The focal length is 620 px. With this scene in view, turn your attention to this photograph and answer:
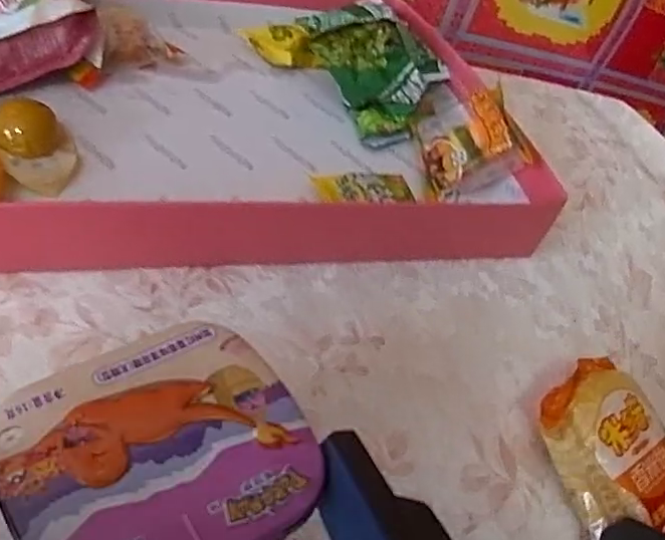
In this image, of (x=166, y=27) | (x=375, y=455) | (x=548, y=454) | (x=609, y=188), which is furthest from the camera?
(x=609, y=188)

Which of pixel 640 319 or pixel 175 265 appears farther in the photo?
pixel 640 319

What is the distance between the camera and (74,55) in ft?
0.729

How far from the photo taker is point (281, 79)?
0.283 meters

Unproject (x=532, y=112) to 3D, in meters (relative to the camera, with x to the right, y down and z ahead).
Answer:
(0.127, -0.093, 0.355)

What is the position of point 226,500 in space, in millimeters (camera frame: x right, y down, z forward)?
(-17, 40, 100)

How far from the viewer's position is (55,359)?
0.501 ft

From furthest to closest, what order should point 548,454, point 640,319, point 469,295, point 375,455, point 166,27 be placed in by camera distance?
point 166,27 → point 640,319 → point 469,295 → point 548,454 → point 375,455

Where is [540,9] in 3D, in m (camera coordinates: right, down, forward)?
(0.149, -0.167, 0.368)

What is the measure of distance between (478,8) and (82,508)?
36.1cm

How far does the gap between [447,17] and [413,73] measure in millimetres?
118

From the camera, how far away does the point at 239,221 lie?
17.9cm

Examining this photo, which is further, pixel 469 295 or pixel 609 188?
pixel 609 188

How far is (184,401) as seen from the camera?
110 mm

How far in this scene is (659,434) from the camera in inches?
6.68

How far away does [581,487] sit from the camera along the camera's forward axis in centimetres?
17.0

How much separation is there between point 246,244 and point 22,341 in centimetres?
7.4

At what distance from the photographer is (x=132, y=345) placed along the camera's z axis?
116 mm

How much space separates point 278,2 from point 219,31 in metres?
0.037

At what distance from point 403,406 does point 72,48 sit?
18.5cm

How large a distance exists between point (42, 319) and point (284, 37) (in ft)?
0.612

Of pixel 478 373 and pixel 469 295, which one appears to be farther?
pixel 469 295

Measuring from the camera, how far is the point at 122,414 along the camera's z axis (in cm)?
10.4
